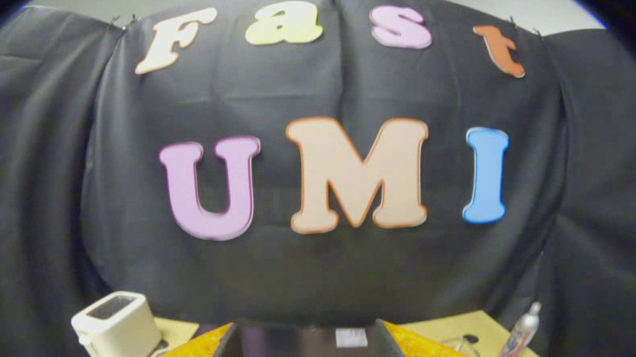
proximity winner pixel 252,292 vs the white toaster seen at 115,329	white toaster seen at 115,329
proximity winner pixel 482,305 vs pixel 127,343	pixel 127,343
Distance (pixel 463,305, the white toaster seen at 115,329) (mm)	962
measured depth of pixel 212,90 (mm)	646
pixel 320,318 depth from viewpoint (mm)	647
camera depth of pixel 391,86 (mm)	644
